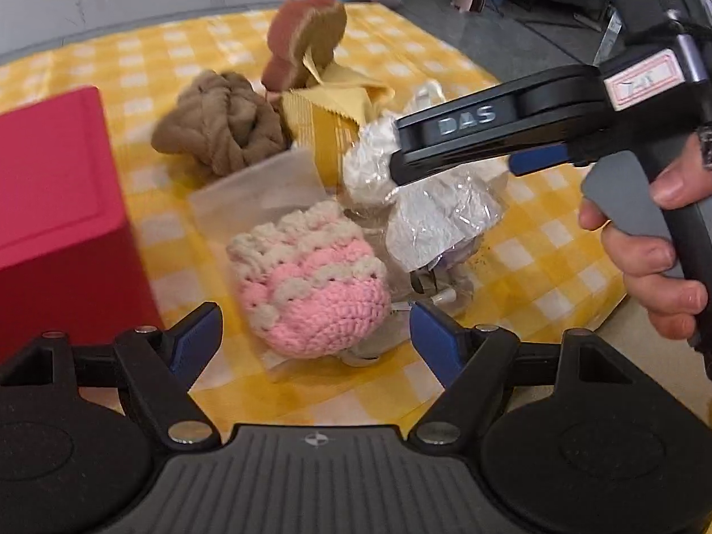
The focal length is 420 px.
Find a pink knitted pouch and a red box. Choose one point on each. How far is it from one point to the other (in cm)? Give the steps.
Pink knitted pouch: pixel (311, 284), depth ≈ 21.2 cm
Red box: pixel (14, 216), depth ≈ 13.2 cm
Offset in the image plane ≈ 11.8 cm
Depth offset = 21.2 - 13.2 = 8.0 cm
Straight-line distance = √(offset in the image plane² + depth offset²) = √(11.8² + 8.0²) = 14.3 cm
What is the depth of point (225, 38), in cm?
47.9
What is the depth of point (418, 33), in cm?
56.2
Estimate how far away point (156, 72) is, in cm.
41.1
